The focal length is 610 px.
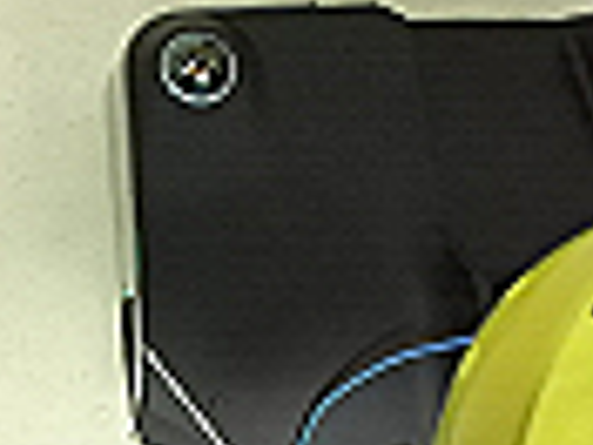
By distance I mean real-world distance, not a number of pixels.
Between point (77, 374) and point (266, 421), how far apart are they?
37.8cm

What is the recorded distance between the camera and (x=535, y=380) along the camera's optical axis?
0.148 meters

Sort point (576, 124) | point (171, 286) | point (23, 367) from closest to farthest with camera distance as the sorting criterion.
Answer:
point (171, 286), point (576, 124), point (23, 367)

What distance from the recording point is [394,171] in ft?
1.481

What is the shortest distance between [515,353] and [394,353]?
0.891ft

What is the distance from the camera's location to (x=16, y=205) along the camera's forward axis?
712 mm

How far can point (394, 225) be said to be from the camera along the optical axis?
44.1 centimetres

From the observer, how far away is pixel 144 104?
0.442 metres

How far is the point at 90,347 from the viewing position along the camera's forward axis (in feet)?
2.321

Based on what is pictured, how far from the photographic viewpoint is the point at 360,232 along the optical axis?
1.439ft

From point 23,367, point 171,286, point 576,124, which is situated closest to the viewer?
point 171,286

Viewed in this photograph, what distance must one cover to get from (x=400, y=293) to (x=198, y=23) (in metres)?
0.249

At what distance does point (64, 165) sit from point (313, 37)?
38.5 centimetres

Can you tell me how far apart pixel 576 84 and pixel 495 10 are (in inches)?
13.19

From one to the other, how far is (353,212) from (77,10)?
491mm

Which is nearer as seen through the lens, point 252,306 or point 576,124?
point 252,306

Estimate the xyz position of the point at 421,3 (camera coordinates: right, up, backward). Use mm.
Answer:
(171, 300, -820)

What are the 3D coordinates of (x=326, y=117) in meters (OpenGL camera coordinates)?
(0.023, 0.079, -0.457)

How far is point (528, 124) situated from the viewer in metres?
0.528

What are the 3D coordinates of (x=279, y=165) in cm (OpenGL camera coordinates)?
(-1.2, 4.2, -44.5)

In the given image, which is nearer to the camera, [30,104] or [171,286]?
[171,286]

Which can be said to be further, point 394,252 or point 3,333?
point 3,333

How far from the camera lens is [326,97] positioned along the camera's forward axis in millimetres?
460
